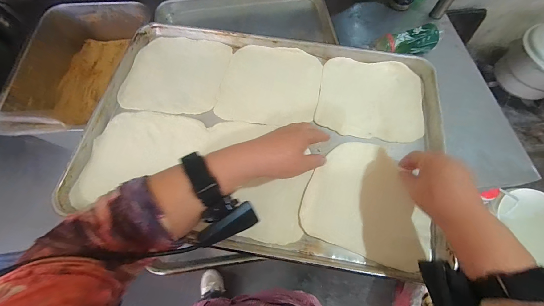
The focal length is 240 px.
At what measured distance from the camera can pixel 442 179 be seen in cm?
29.4

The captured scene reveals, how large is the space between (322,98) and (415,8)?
0.62 meters

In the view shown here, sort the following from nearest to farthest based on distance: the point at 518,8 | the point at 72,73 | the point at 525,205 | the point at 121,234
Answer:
the point at 121,234 → the point at 72,73 → the point at 525,205 → the point at 518,8

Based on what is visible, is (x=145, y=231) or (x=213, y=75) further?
(x=213, y=75)

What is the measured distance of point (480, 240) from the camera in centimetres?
25.1

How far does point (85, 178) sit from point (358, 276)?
4.078 ft

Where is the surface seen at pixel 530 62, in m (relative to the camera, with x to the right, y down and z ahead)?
(1.053, -0.369, 0.975)

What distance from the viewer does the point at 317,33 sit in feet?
1.84

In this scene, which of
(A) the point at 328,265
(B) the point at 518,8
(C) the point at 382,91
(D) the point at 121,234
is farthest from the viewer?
(B) the point at 518,8

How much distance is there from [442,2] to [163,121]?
2.742 ft

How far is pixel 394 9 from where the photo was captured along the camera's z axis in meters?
0.77

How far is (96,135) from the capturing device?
0.43m

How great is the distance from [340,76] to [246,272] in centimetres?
101.6

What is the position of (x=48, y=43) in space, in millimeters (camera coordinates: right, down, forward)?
(-525, -258, 561)

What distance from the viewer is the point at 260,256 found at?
0.36 m

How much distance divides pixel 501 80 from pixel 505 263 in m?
1.28

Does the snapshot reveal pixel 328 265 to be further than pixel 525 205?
No

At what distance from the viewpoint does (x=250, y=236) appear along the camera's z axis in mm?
363

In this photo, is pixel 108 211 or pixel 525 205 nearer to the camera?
pixel 108 211

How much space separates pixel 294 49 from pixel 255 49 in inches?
3.18

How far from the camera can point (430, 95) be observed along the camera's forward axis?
1.484 ft

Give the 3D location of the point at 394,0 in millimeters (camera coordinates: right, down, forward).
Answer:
(382, -476, 746)

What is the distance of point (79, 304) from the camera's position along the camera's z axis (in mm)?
190
